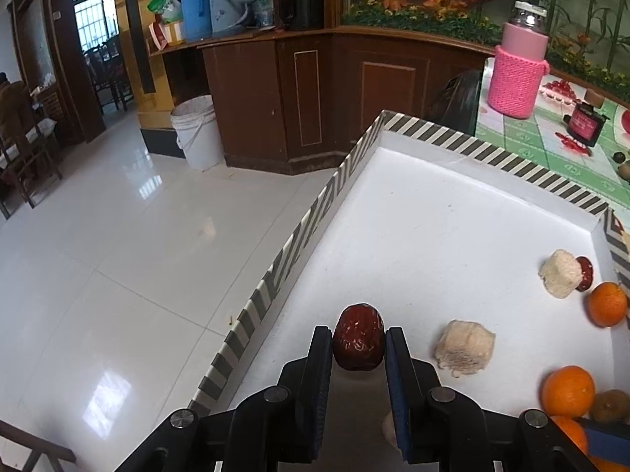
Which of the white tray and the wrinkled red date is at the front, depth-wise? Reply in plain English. Of the wrinkled red date and the white tray, the one nearer the lens is the wrinkled red date.
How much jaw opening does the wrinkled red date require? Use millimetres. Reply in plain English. The width across the wrinkled red date works out to 20 mm.
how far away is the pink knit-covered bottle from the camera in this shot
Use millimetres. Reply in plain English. The camera is separated from the pink knit-covered bottle by 331 mm.
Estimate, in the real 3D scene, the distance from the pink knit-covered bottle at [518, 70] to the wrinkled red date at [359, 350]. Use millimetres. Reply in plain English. The distance from the pink knit-covered bottle to the wrinkled red date is 442 mm.
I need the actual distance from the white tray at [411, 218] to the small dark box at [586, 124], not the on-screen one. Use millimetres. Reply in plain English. In the real scene, the white tray and the small dark box are separated by 401 mm, point to point.
